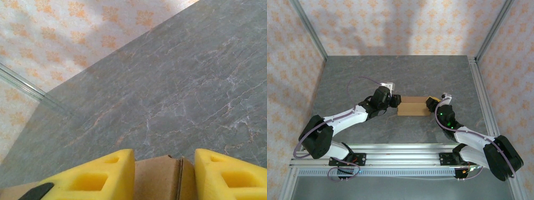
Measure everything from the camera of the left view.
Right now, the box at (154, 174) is 1 cm from the gripper tips.
